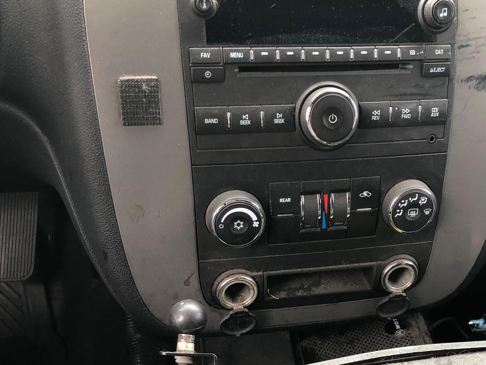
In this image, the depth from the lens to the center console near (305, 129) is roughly 0.584m.
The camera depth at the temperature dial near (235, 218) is 0.595m.
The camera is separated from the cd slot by 0.578m.
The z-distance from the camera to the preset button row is 0.571m.
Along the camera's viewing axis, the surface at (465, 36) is 0.605m out.
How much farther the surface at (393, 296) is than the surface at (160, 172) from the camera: 0.115m.
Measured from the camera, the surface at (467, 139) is 0.637m away.
